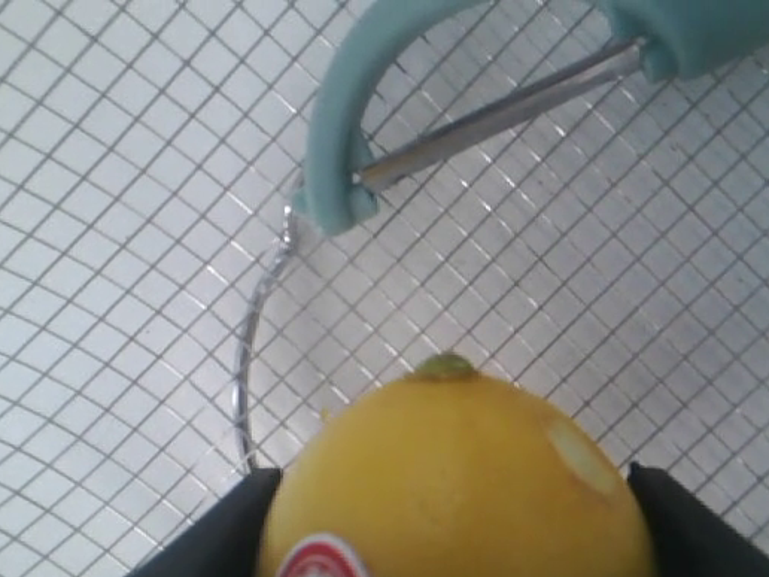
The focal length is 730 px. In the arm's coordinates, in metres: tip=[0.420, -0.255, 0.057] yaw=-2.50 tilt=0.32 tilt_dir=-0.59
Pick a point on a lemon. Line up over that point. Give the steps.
Lemon: pixel (458, 522)
Where the gripper would land: (458, 520)
Gap right in the image ≈ 0.003 m
Gap up in the image ≈ 0.009 m
Image right, in the arm's axes = (cos(yaw), sin(yaw)) = (cos(-2.50), sin(-2.50)) = (-0.801, -0.598)
Image up, in the arm's axes = (-sin(yaw), cos(yaw)) = (0.598, -0.801)
Move = gap right × image right + gap up × image up = 0.003 × (-0.801, -0.598) + 0.009 × (0.598, -0.801) = (0.003, -0.009) m
Goal = tip + move = (0.420, -0.255) + (0.003, -0.009) = (0.423, -0.264) m
Distance to move = √(0.003² + (-0.009)²) = 0.009 m
Lined up before the move (within 0.02 m)? 0.009 < 0.02, so yes
